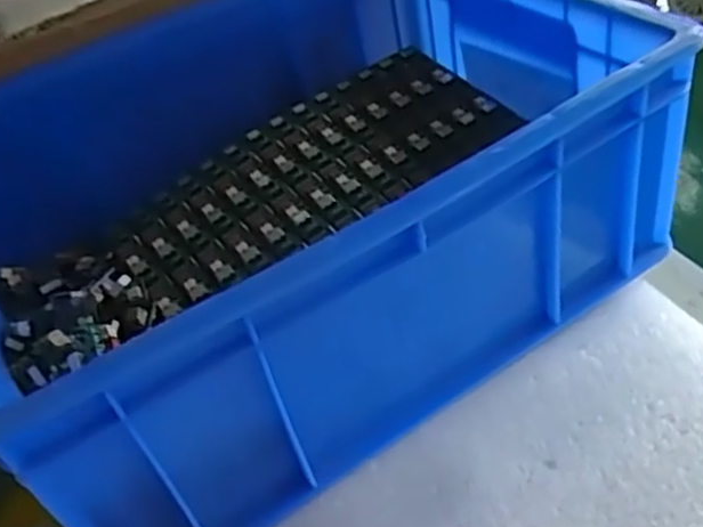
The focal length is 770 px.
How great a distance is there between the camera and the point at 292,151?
0.438 m

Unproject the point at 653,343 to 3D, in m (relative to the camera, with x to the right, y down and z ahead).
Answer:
(0.148, 0.040, 0.366)

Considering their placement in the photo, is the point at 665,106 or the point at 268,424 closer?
the point at 268,424

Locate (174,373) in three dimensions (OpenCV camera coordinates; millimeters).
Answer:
(-60, 38, 264)

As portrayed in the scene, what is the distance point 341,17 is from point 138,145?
0.487 ft

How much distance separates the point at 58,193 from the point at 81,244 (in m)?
0.032

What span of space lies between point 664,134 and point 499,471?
0.580ft

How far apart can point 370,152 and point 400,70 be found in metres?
0.072

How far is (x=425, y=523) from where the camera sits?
316 millimetres

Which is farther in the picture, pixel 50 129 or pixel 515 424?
pixel 50 129

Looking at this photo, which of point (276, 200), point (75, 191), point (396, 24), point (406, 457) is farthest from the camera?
point (396, 24)

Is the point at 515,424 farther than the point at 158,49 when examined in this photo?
No

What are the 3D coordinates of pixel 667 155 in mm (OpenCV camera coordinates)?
(154, -52, 368)

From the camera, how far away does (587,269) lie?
0.407 meters

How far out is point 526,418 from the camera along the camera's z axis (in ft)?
1.137

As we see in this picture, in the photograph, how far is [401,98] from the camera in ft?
1.494

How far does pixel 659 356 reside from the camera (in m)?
0.358

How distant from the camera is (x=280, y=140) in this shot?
44.4cm

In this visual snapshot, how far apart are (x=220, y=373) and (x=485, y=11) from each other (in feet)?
0.933

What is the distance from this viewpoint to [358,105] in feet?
1.495

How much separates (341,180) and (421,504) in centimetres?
18.0

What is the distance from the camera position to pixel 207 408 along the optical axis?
0.286m

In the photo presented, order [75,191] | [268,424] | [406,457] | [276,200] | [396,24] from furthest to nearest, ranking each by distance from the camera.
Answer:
[396,24] → [75,191] → [276,200] → [406,457] → [268,424]
